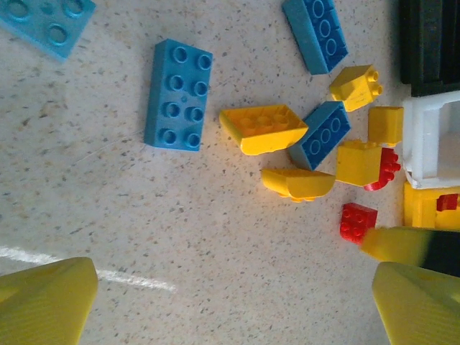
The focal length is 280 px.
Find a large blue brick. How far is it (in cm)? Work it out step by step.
Position in the image: (176, 93)
Endpoints: (171, 149), (185, 45)
Size in the image = √((185 − 171)² + (149 − 45)²) = 105 px
Real size ≈ 6.2 cm
Depth = focal length × real size / size in the image = 280 × 6.2 / 105 = 16.5 cm
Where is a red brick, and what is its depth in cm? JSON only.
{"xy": [447, 203], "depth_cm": 42.4}
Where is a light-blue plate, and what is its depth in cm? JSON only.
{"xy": [47, 21], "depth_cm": 12.7}
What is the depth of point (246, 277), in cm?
26.1
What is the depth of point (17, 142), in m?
0.145
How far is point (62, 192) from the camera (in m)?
0.162
